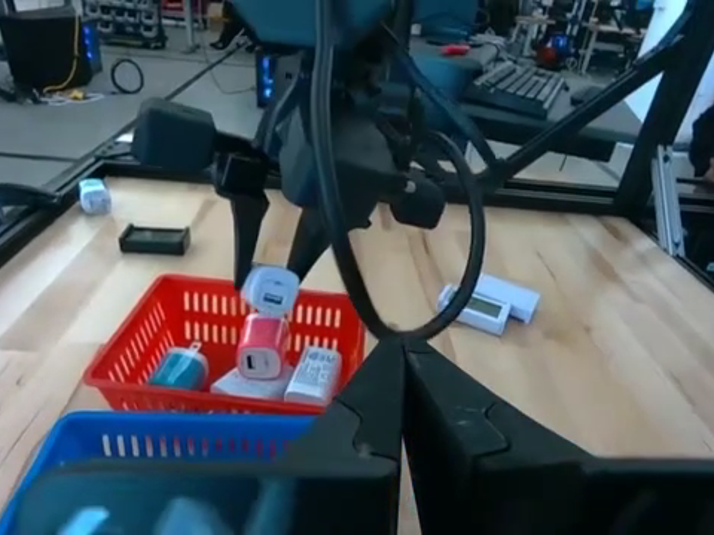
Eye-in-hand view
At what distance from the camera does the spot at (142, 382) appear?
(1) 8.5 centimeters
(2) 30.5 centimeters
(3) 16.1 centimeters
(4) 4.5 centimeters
2
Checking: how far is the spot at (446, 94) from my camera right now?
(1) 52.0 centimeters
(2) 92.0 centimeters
2
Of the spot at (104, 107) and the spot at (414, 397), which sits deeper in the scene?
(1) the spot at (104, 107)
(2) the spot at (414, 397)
1
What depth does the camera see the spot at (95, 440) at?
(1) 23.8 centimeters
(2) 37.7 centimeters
1
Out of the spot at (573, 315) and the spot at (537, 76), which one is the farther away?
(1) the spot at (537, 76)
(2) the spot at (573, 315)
1
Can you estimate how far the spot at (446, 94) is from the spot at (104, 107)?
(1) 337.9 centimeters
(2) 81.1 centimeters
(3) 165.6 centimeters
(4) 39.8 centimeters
1
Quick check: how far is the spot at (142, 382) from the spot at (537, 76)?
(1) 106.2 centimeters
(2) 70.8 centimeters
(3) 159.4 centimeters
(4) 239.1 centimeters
1
